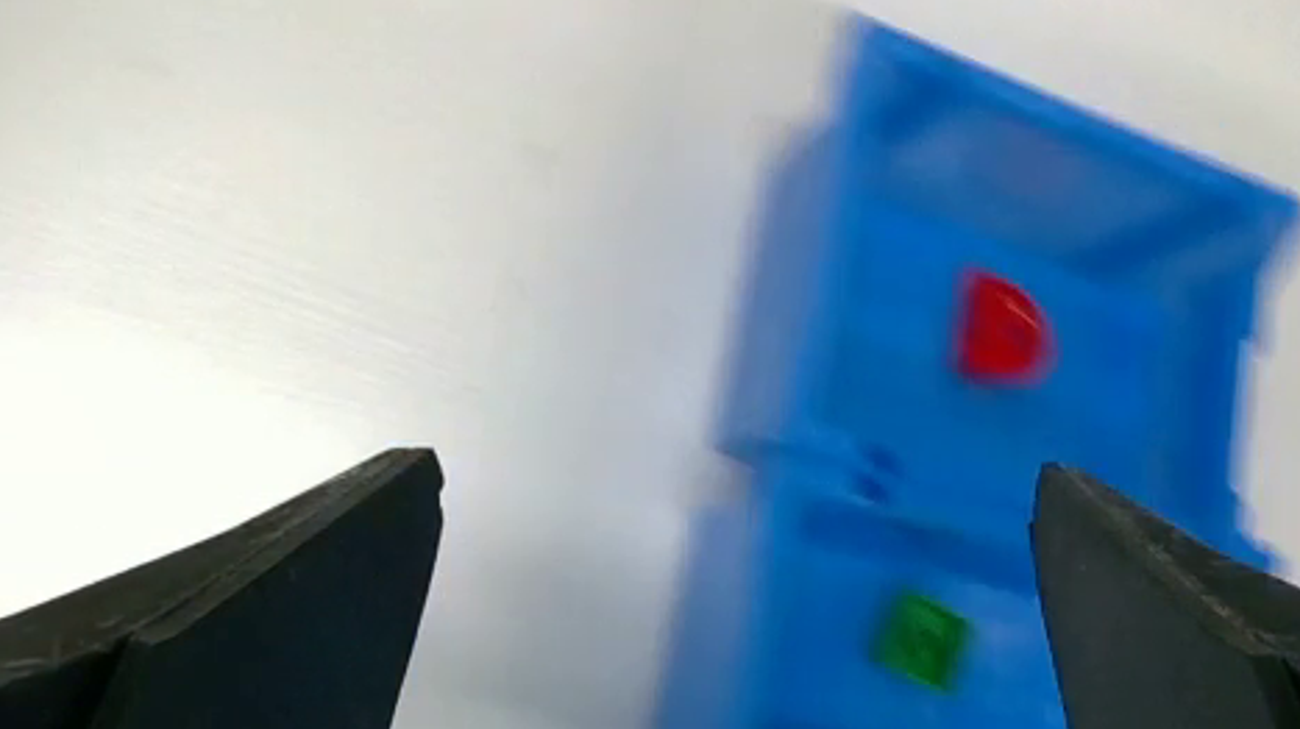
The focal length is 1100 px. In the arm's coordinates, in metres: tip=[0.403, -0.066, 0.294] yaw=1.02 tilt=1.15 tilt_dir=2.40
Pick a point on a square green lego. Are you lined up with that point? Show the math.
Square green lego: pixel (925, 641)
Where the gripper would land if it went straight down: (465, 564)
Offset right in the image ≈ 0.181 m
Offset up in the image ≈ -0.027 m
Image right, in the arm's axes = (cos(yaw), sin(yaw)) = (cos(1.02), sin(1.02)) = (0.523, 0.852)
Image up, in the arm's axes = (-sin(yaw), cos(yaw)) = (-0.852, 0.523)
Move = offset right * image right + offset up * image up = 0.181 * (0.523, 0.852) + (-0.027) * (-0.852, 0.523) = (0.118, 0.140) m
Target = tip + move = (0.403, -0.066) + (0.118, 0.140) = (0.521, 0.074) m
Length of the move = sqrt(0.118^2 + 0.140^2) = 0.183 m
Lined up (within 0.02 m)? 0.183 >= 0.02, so no
